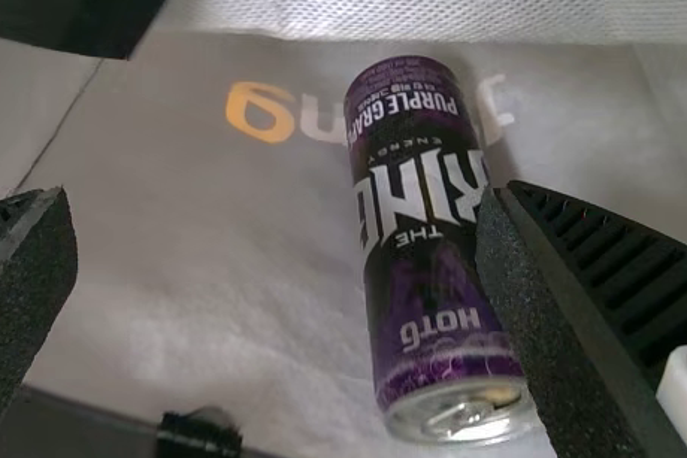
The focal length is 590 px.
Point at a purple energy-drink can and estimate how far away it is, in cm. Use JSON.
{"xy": [426, 239], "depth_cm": 20.5}
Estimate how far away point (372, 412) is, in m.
0.208
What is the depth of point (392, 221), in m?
0.217
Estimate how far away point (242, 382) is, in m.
0.191
